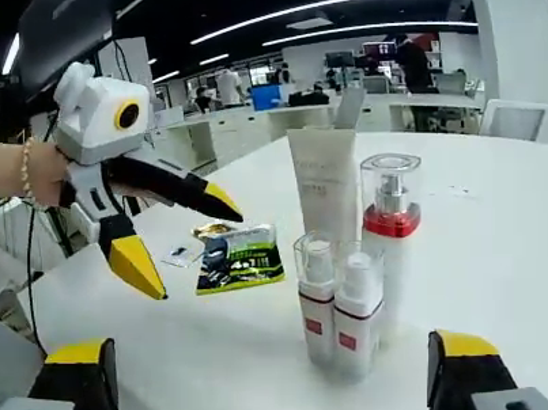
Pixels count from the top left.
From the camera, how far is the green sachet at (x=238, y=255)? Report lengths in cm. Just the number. 41.5
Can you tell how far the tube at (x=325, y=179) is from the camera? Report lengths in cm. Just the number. 21.5
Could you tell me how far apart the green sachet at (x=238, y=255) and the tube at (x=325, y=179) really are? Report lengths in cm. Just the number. 23.9
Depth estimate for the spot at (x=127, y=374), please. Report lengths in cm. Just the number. 23.5
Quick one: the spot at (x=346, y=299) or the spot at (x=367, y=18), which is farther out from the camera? spot at (x=367, y=18)
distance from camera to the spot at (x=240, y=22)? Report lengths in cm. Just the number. 461.0
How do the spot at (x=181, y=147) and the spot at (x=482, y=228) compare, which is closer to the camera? spot at (x=482, y=228)
